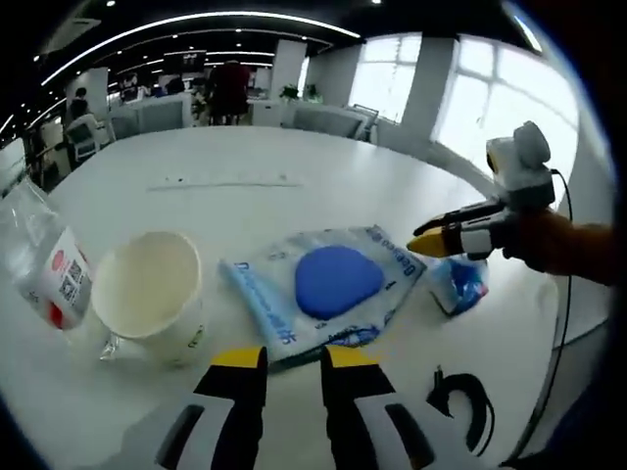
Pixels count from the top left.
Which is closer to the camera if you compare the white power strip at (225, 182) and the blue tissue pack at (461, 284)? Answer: the blue tissue pack
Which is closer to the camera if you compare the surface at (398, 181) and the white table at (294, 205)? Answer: the white table at (294, 205)
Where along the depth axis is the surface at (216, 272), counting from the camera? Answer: 19.6 cm
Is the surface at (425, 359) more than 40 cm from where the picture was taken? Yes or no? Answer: no
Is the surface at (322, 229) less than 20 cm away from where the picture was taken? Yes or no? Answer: no
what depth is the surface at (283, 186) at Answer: 33.5 cm
